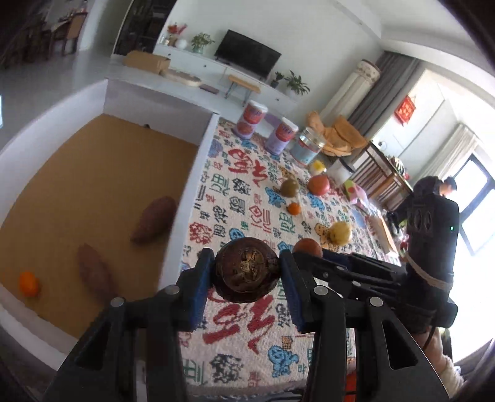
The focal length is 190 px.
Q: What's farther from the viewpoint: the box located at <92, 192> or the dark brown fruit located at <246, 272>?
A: The farther one is the box.
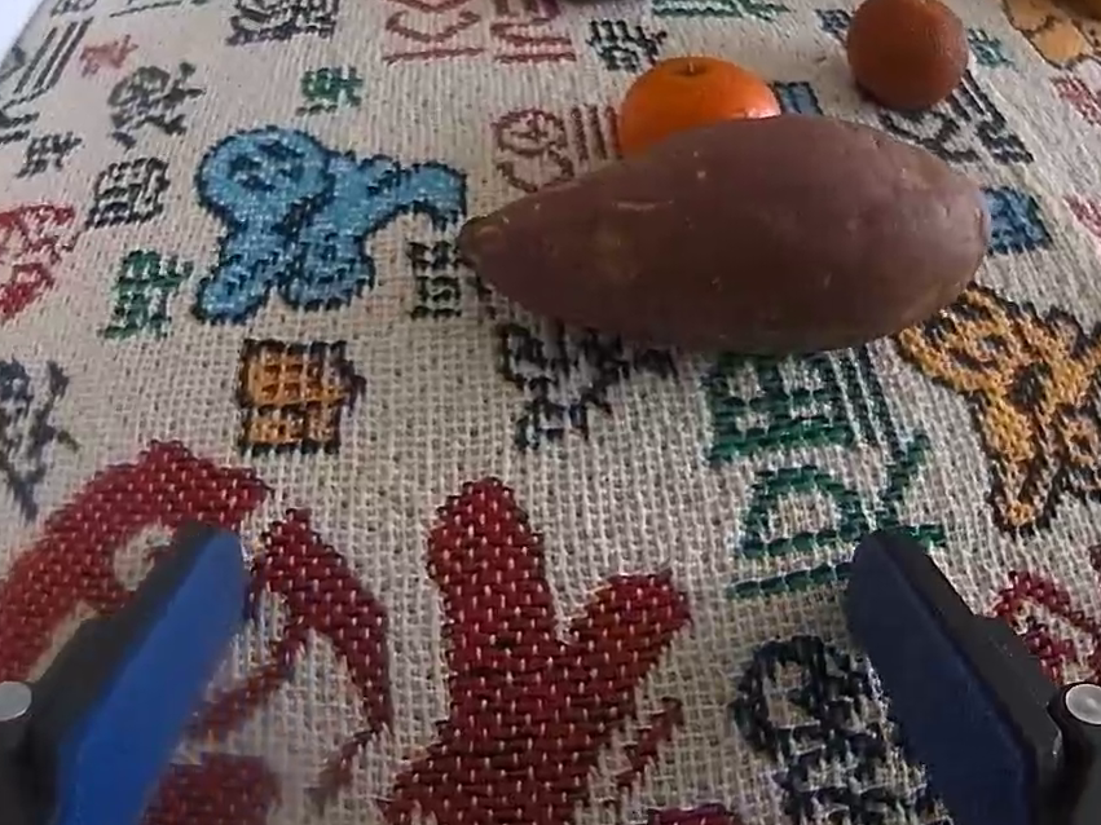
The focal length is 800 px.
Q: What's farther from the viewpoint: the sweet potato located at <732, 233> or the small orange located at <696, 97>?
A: The farther one is the small orange.
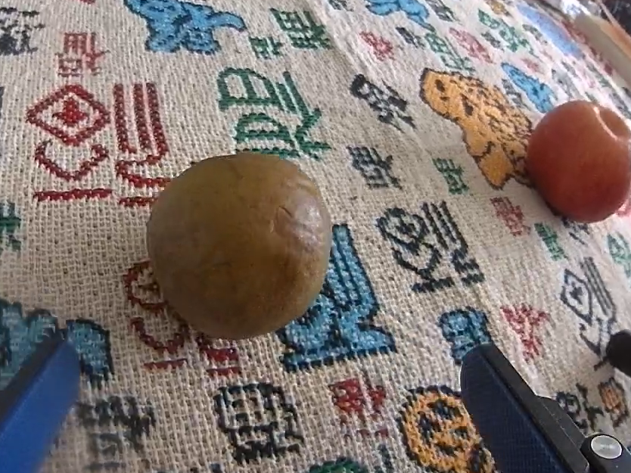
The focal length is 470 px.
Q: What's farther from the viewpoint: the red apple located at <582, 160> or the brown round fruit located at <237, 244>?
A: The farther one is the red apple.
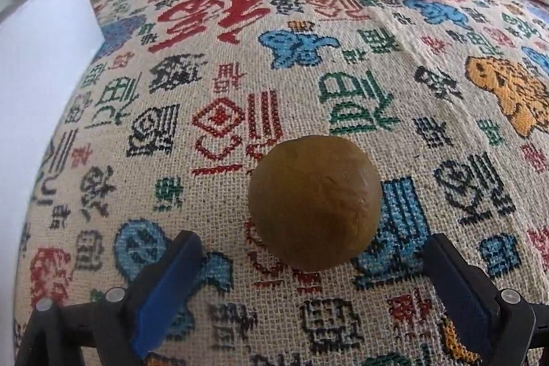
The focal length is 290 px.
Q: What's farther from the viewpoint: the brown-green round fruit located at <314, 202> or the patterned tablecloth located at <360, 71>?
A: The farther one is the patterned tablecloth.
